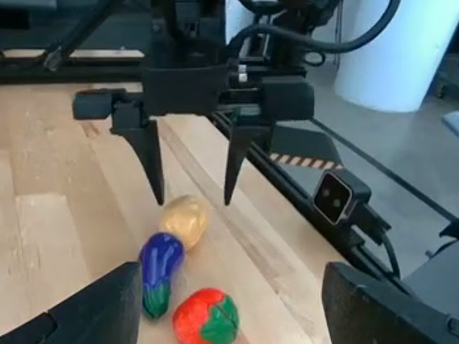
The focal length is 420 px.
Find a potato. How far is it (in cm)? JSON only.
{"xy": [184, 217], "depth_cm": 36.7}
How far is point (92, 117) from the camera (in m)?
0.326
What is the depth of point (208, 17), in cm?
29.7
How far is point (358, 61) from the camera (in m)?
3.111
